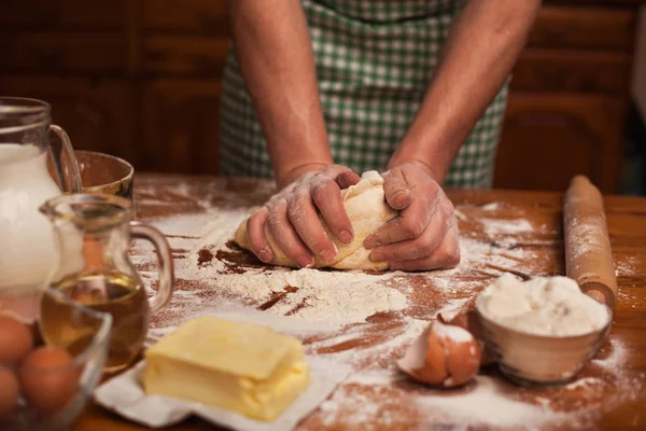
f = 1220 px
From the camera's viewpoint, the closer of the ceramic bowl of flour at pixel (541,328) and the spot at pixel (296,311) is the ceramic bowl of flour at pixel (541,328).
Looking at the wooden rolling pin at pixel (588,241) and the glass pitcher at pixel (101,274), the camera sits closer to the glass pitcher.
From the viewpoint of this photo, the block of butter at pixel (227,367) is 88.4 cm away.
